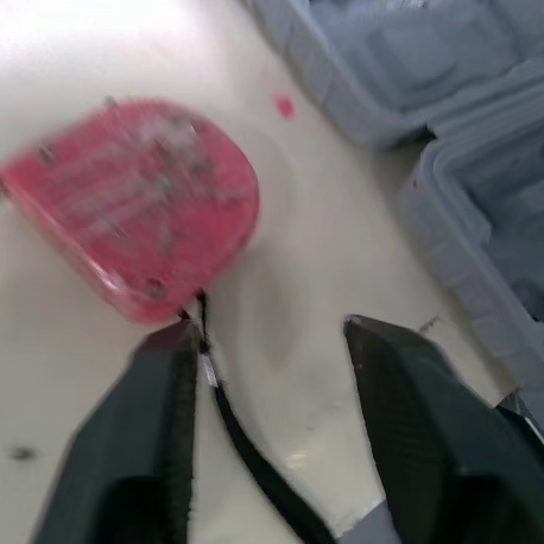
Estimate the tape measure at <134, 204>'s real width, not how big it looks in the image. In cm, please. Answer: 5.4 centimetres.
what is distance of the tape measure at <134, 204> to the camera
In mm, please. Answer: 118 millimetres.
